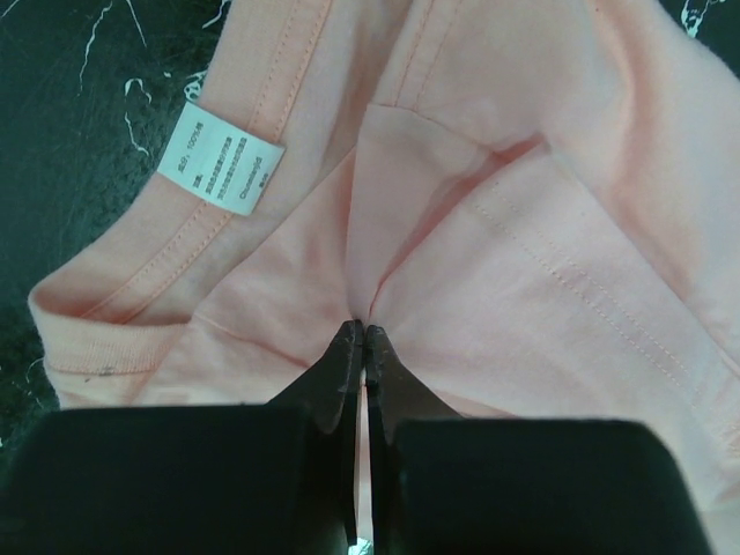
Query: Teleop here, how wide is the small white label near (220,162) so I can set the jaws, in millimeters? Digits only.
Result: 29
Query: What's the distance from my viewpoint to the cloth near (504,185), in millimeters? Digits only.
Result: 143
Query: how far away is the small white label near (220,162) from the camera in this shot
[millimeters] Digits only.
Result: 128
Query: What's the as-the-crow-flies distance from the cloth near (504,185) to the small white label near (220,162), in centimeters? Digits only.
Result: 8.7
